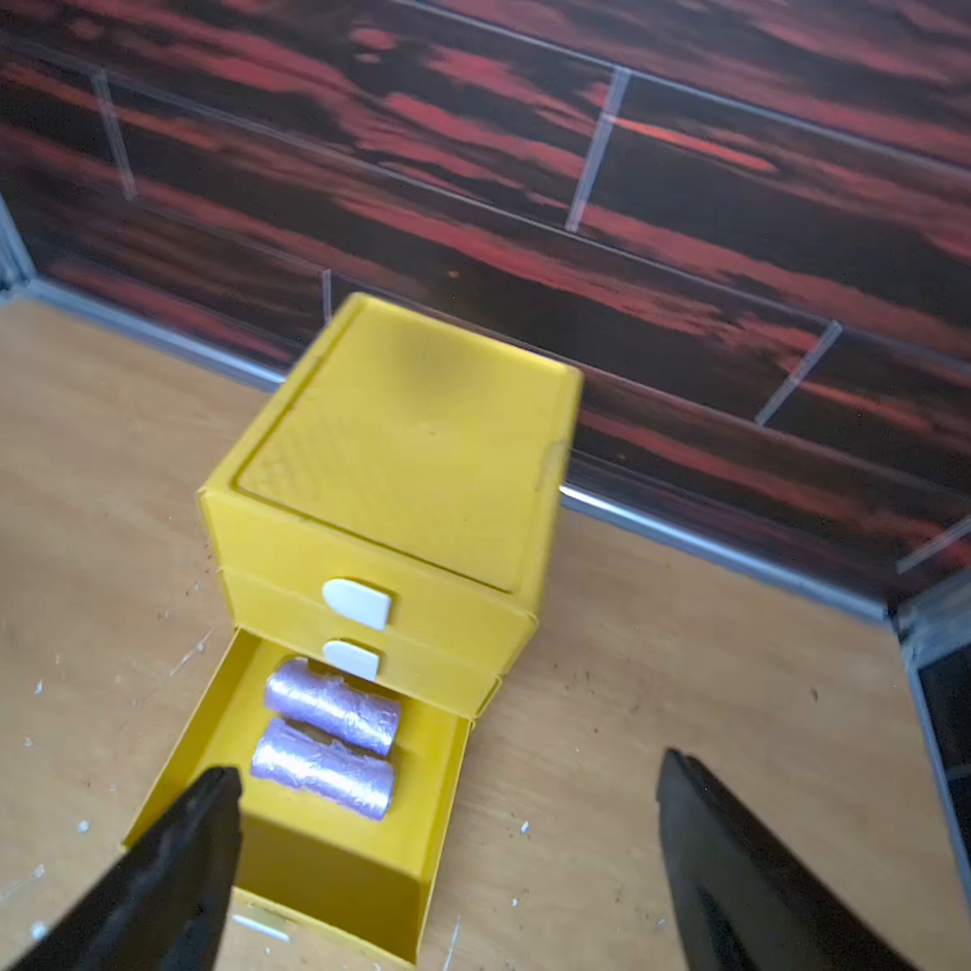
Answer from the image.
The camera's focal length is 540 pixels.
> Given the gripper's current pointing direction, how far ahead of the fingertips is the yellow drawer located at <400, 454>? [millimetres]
236 mm
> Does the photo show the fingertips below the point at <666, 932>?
No
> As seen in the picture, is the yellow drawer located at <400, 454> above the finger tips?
Yes
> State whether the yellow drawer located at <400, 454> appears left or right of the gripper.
Left
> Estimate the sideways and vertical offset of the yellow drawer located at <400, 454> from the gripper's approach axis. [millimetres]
Left by 25 mm / down by 44 mm
